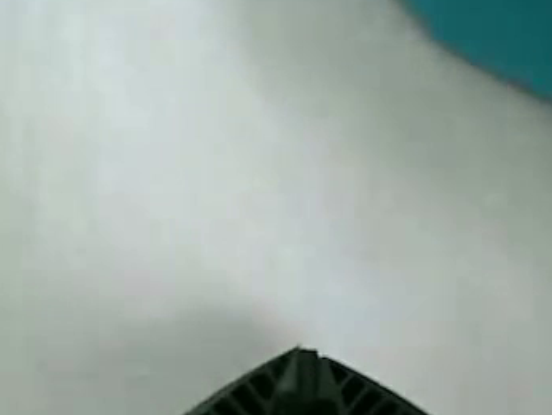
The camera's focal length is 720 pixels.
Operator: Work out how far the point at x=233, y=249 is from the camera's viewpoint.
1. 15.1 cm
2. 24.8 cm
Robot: 1.
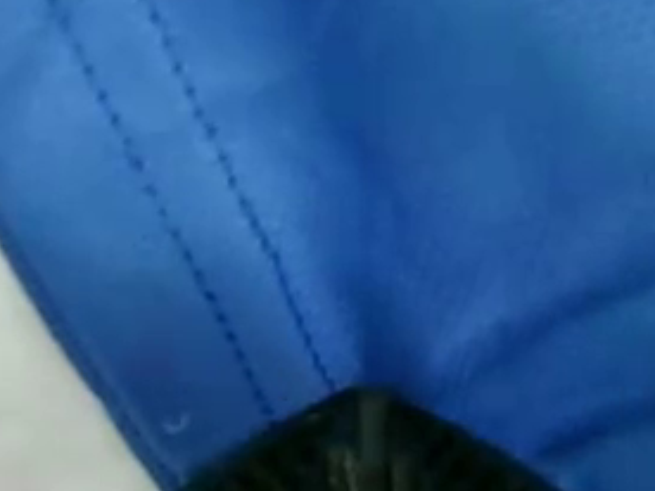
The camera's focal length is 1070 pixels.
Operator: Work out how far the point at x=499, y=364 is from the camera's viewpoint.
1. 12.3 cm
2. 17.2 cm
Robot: 1.
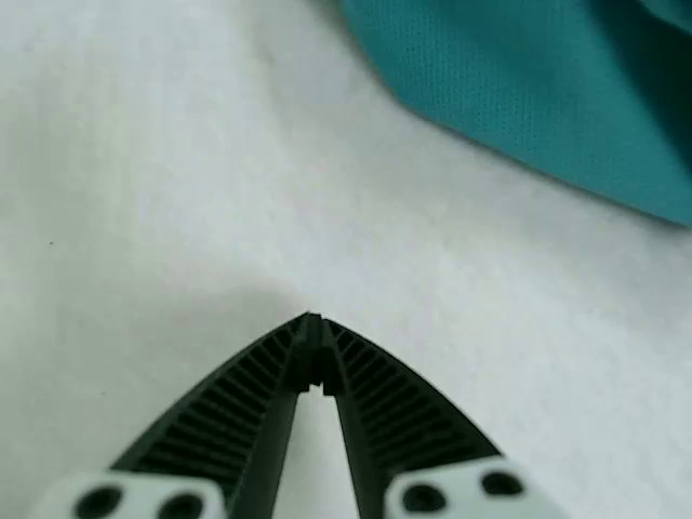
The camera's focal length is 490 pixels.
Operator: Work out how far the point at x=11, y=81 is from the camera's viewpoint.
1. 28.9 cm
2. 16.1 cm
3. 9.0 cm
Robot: 2.
